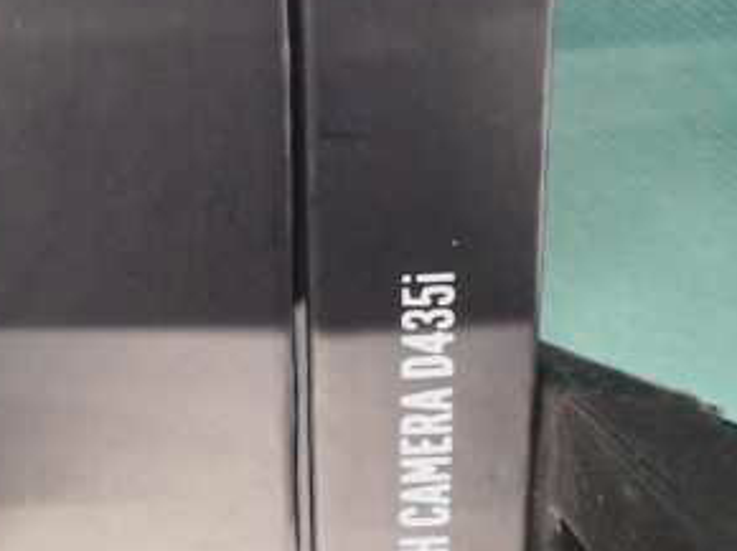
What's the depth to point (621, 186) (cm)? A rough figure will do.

24 centimetres

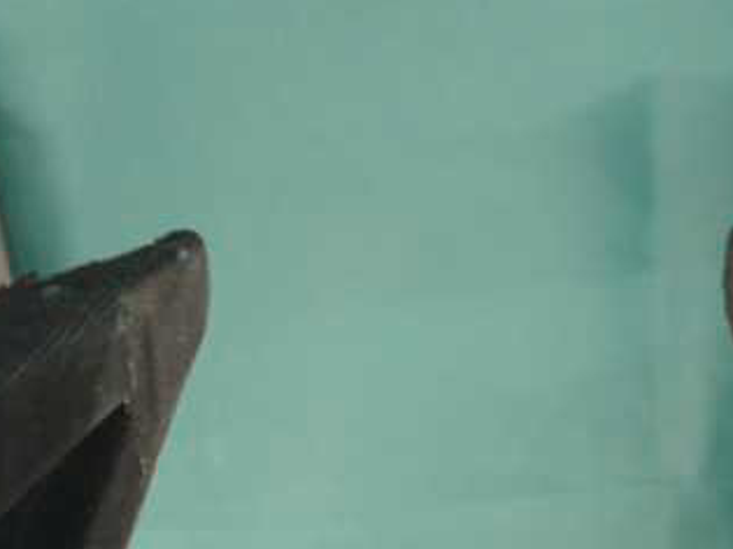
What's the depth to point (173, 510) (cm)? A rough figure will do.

47 centimetres

